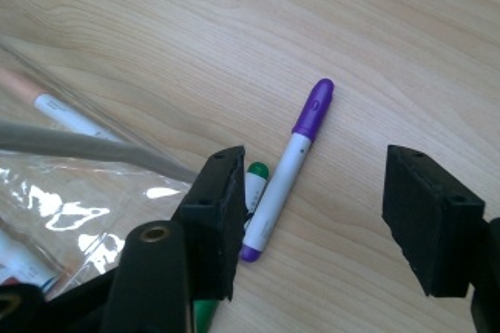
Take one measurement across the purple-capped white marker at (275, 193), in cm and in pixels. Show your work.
Actual size ≈ 13.5 cm
Edge pixels: (245, 260), (328, 80)
Size in the image = √((328 - 245)² + (260 - 80)²) = 198 px
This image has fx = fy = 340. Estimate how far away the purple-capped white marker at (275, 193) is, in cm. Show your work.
Distance = focal length × actual size / size in the image = 340 × 13.5 / 198 = 23.2 cm
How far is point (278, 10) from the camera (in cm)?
27.1
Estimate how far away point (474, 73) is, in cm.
25.0
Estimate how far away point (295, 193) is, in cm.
23.3
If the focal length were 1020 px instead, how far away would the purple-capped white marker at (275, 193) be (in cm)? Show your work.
Distance = focal length × actual size / size in the image = 1020 × 13.5 / 198 = 69.5 cm
